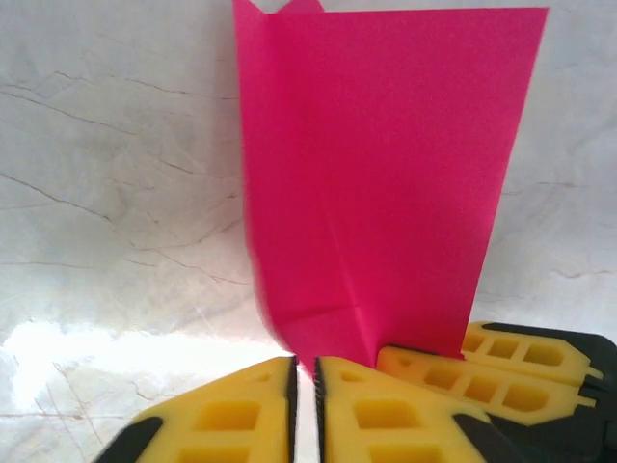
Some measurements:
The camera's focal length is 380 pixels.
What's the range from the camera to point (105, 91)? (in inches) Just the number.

4.3

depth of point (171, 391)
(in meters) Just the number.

0.135

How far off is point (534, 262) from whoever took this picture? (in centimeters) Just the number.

19.4

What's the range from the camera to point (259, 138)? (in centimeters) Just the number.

12.6

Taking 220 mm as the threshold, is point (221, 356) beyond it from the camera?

Nope

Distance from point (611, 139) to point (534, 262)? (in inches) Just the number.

3.0

